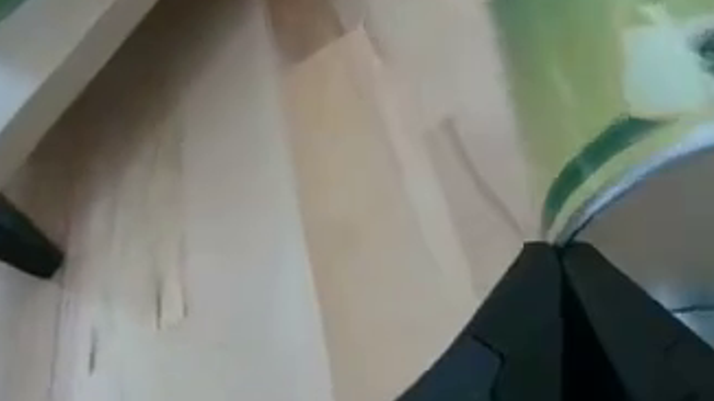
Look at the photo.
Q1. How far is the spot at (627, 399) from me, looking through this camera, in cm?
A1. ~6.2 cm

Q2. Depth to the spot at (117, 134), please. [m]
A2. ~0.308 m

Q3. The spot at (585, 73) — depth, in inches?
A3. ~4.2 in

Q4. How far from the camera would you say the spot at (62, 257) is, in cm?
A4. ~28.0 cm

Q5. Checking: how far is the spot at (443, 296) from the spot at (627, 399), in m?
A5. ~0.115 m

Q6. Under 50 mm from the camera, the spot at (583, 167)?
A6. no

